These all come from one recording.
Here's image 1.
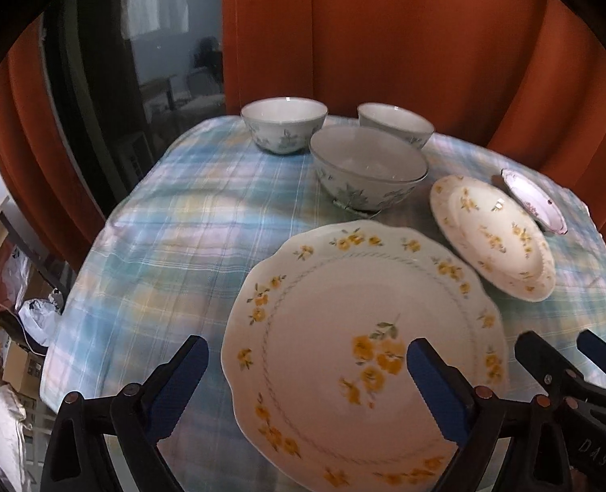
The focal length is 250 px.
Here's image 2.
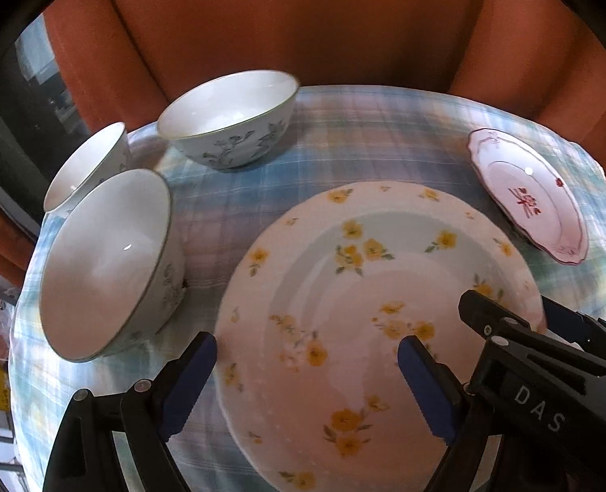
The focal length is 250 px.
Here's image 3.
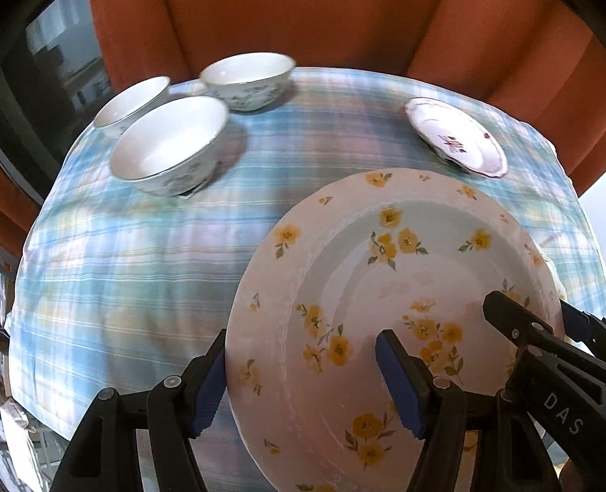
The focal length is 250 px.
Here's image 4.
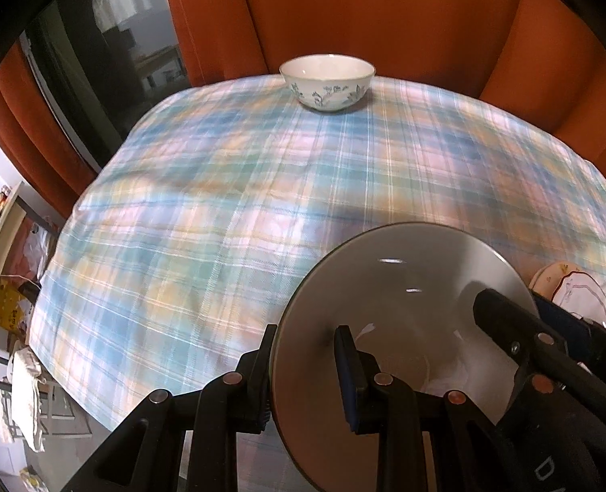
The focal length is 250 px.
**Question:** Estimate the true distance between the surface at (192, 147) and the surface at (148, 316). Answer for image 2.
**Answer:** 121 mm

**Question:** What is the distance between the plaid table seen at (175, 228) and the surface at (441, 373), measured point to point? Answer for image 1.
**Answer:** 269 mm

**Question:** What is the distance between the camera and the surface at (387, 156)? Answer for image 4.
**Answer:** 260 mm

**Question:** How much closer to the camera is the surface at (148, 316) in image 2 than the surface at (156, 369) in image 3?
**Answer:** 63 mm

